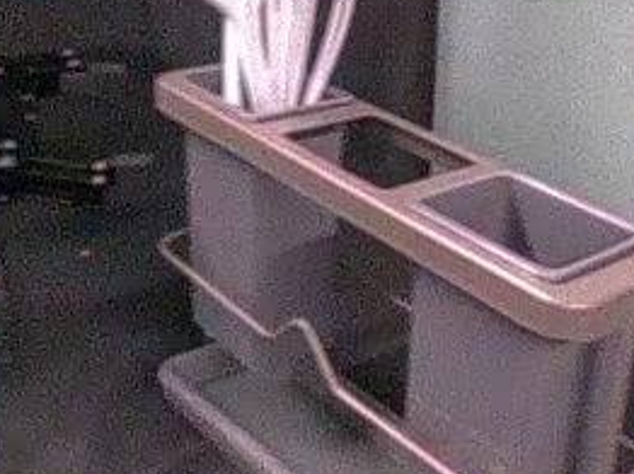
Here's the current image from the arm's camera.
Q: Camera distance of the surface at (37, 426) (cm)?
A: 46.2 cm
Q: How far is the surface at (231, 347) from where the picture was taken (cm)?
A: 44.3 cm
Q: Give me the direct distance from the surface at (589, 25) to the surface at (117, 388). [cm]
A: 62.3 cm
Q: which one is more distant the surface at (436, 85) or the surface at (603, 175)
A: the surface at (436, 85)
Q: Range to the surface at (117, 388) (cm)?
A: 48.8 cm
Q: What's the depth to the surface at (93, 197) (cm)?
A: 49.0 cm
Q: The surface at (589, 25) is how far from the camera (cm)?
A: 90.8 cm
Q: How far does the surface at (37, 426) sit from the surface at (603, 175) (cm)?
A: 65.9 cm
